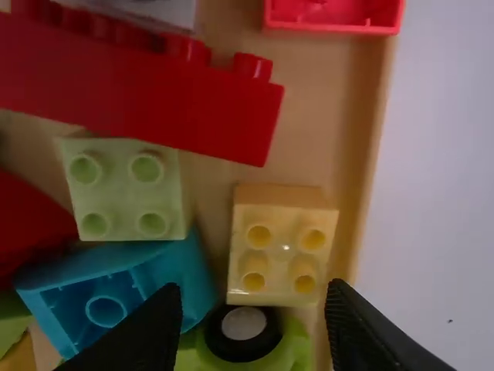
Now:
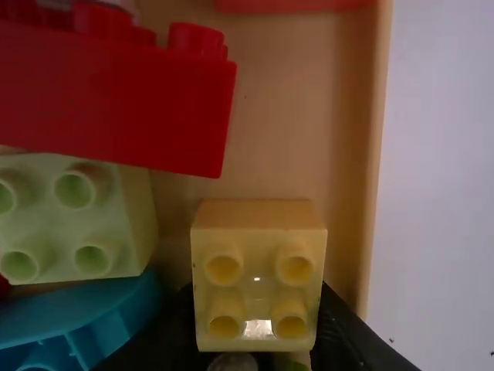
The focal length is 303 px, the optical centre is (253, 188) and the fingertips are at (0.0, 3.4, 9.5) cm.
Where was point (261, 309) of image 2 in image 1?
[281, 270]
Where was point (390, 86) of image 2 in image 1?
[390, 104]
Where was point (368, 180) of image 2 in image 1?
[367, 176]
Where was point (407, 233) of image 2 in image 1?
[394, 221]
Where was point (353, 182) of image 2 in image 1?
[355, 177]
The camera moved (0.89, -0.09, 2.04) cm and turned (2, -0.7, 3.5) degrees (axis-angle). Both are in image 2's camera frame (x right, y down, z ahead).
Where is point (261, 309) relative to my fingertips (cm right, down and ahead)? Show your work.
In image 1: (281, 270)
Lens distortion: small
Corrected for the turn = (281, 270) rotated by (-2, 0.7, -3.5) degrees = (290, 280)
Disparity in x = 290 - 261 = 29 px
Pixels from centre = 290 - 253 = 37 px
Depth = (focal length * move right - pixels from centre * move ahead) / disparity = (303 * 0.89 - 37 * 2.04) / 29 = (269.67 - 75.48) / 29 = 194.19 / 29 = 6.7 cm
Right of the camera = (x - centre x) * depth / focal length = (261 - 253) * 6.7 / 303 = 0.2 cm
Down from the camera = (y - centre y) * depth / focal length = (309 - 188) * 6.7 / 303 = 2.7 cm
From the fingertips = (right, down, depth) - fingertips = (0.2, 2.7, 6.7) - (0.0, 3.4, 9.5) = (0.2, -0.7, -2.8) cm
Is that point where the fingertips would close? no
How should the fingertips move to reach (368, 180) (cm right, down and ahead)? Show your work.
In image 1: (367, 176)
Lens distortion: small
Corrected for the turn = (367, 176) rotated by (-2, 0.7, -3.5) degrees = (370, 179)
Disparity in x = 370 - 368 = 2 px, too small to triangulate
Depth: about 8.5 cm
Right of the camera = (x - centre x) * depth / focal length = (368 - 253) * 8.5 / 303 = 3.2 cm
Down from the camera = (y - centre y) * depth / focal length = (180 - 188) * 8.5 / 303 = -0.2 cm
From the fingertips = (right, down, depth) - fingertips = (3.2, -0.2, 8.5) - (0.0, 3.4, 9.5) = (3.2, -3.6, -1.0) cm
Is that point where the fingertips would close? no
